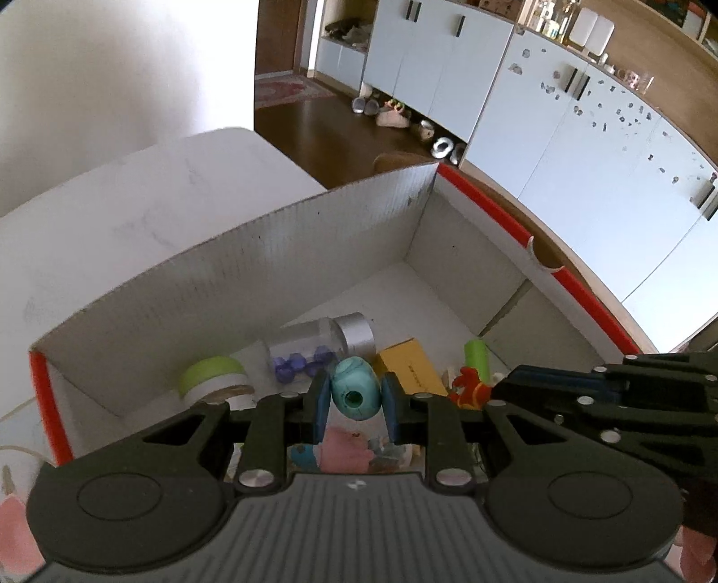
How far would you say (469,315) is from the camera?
10.69 inches

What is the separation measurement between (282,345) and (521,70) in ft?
5.755

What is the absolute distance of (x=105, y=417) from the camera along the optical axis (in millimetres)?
154

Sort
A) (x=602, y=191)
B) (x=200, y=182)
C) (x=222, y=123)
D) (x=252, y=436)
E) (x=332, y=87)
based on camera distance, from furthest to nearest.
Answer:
(x=332, y=87)
(x=602, y=191)
(x=222, y=123)
(x=200, y=182)
(x=252, y=436)

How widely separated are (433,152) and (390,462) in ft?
6.608

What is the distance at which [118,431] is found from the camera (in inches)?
6.47

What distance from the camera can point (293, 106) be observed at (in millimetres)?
2052

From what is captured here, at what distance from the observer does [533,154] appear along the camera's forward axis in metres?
1.418

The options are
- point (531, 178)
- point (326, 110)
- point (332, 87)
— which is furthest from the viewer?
point (332, 87)

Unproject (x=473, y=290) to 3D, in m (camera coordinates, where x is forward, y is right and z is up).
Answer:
(0.256, 0.093, 0.009)

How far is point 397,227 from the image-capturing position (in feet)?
0.842

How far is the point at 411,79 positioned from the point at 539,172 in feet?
3.247

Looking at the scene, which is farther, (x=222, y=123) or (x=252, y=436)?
(x=222, y=123)

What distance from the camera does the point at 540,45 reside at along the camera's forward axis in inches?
41.62

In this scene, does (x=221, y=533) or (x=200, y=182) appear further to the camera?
(x=200, y=182)

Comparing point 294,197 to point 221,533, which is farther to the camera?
point 294,197

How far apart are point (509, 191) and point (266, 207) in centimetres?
170.1

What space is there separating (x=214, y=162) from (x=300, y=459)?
0.343m

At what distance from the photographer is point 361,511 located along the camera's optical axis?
0.050 m

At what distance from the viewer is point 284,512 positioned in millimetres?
49

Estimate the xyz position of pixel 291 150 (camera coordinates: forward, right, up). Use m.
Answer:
(1.721, -0.358, 0.844)

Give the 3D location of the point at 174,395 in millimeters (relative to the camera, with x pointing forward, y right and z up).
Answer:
(201, -124, -64)

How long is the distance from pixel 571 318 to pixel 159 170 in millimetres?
437
